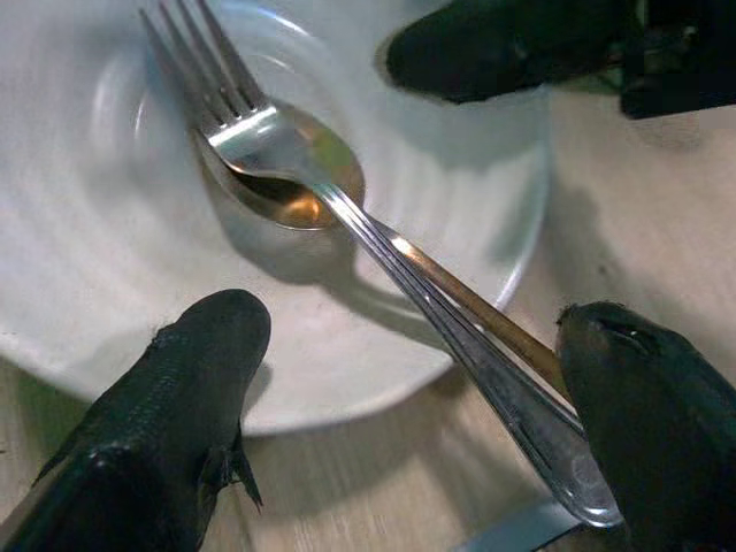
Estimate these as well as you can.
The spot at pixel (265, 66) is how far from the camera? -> In this image, the depth of the spot at pixel (265, 66) is roughly 16.1 cm.
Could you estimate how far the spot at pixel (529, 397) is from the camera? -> Relative to the camera, the spot at pixel (529, 397) sits at a depth of 10.8 cm.
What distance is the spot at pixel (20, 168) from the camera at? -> The camera sees the spot at pixel (20, 168) at a depth of 11.0 cm.
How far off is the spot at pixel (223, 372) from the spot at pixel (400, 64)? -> As the crow flies, the spot at pixel (400, 64) to the spot at pixel (223, 372) is 12.5 cm.
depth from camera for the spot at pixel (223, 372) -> The distance from the camera to the spot at pixel (223, 372) is 8.1 cm.
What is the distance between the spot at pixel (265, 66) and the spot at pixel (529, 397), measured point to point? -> The spot at pixel (529, 397) lies at a distance from the spot at pixel (265, 66) of about 13.5 cm.
